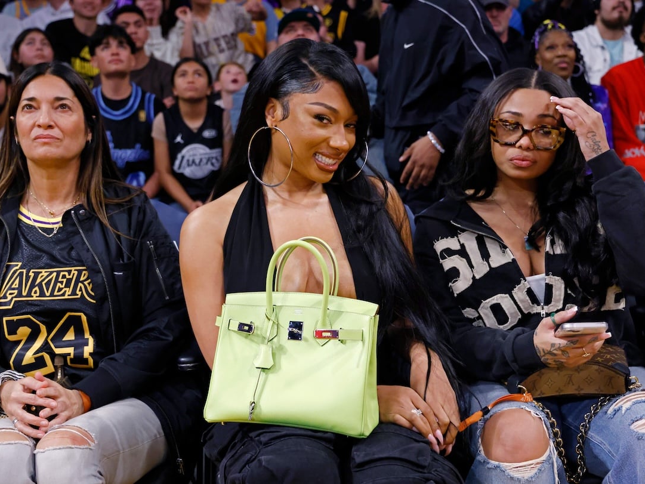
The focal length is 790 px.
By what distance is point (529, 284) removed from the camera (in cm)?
246

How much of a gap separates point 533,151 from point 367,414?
105 centimetres

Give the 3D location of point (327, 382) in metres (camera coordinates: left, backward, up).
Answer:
(-0.01, -1.93, -0.34)

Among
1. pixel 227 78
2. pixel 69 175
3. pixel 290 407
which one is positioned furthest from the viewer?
pixel 227 78

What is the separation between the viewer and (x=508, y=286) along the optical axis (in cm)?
246

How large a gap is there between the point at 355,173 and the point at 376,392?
76 cm

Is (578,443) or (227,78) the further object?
(227,78)

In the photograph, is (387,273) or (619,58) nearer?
(387,273)

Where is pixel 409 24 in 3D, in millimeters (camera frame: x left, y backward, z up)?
(-391, -3566, 977)

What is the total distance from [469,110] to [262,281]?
5.10 feet

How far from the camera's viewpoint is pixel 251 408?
1.94 meters

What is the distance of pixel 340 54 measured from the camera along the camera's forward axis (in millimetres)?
2350

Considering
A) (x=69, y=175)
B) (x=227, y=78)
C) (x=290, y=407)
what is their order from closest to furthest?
1. (x=290, y=407)
2. (x=69, y=175)
3. (x=227, y=78)

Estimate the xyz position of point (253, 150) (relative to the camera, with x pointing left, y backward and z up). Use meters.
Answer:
(0.22, -2.49, 0.29)

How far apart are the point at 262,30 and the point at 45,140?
111 inches

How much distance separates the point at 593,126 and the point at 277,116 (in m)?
0.95

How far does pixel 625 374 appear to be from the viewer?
2.27m

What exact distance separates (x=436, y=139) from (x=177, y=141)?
1.58 metres

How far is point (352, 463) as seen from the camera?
200cm

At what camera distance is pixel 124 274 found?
2561 mm

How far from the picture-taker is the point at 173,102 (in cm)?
466

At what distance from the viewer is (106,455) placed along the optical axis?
7.14ft

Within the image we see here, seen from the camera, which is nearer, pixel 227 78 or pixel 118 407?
pixel 118 407
